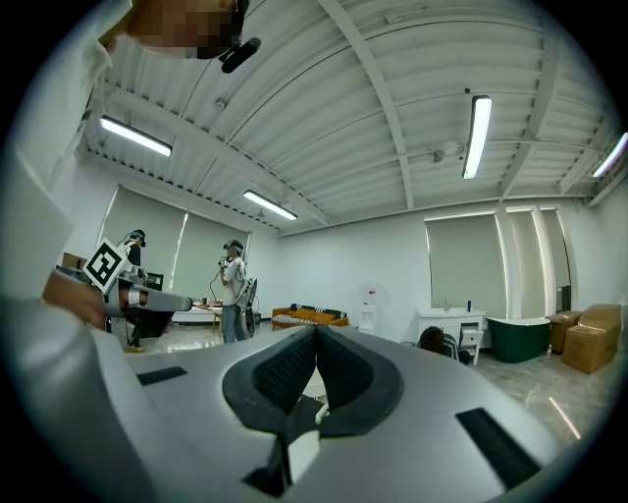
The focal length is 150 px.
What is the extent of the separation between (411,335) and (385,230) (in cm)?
216.0

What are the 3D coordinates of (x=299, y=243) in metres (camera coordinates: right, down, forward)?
(-0.523, -0.268, 4.401)

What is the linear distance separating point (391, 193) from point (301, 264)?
9.397 feet

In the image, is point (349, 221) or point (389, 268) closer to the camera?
point (389, 268)

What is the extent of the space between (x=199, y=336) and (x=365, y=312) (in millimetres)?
3167

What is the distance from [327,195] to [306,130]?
1405 mm

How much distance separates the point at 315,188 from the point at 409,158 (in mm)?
1618

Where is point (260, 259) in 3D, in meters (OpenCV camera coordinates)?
(-1.709, 0.233, 4.303)

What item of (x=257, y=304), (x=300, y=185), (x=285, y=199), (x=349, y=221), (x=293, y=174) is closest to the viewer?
(x=293, y=174)

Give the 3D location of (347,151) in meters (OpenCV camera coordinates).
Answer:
(0.410, -1.347, 1.752)

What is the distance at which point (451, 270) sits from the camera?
84.93 inches

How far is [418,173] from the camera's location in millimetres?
1904

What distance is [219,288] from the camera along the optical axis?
11.200ft

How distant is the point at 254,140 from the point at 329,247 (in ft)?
9.160

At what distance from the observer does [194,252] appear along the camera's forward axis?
294.6cm

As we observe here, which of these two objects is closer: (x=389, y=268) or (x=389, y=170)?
(x=389, y=170)

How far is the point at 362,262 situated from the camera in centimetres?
317.4

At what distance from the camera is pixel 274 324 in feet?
11.147

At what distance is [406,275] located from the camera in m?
2.584

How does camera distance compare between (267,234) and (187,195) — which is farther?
(267,234)

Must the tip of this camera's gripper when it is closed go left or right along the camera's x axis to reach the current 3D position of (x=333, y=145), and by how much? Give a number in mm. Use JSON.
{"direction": "right", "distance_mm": 212}

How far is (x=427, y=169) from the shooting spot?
1.786m

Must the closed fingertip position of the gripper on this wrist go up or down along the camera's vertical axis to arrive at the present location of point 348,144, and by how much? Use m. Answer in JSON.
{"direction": "up", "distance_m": 1.426}

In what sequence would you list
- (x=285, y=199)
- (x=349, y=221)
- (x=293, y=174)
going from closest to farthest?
(x=293, y=174) < (x=285, y=199) < (x=349, y=221)

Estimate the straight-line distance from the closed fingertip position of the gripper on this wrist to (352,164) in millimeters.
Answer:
2359

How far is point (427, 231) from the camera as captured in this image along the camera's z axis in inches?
100.24

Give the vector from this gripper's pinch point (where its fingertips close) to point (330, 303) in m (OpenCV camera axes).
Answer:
(0.313, 1.154, 3.299)
